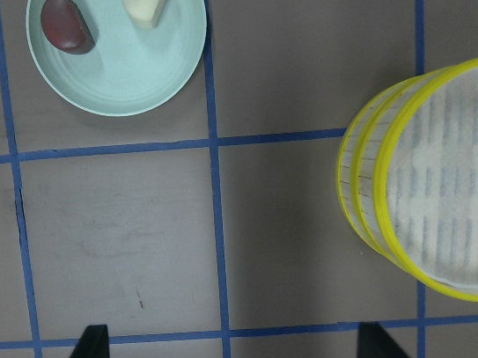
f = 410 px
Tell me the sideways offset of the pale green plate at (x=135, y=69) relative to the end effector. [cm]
Just about 8.7 cm to the left.

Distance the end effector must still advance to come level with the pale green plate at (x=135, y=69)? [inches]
13.1 in along the approach axis.

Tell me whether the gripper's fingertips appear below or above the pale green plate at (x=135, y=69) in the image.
In the image, the gripper's fingertips are below the pale green plate at (x=135, y=69).

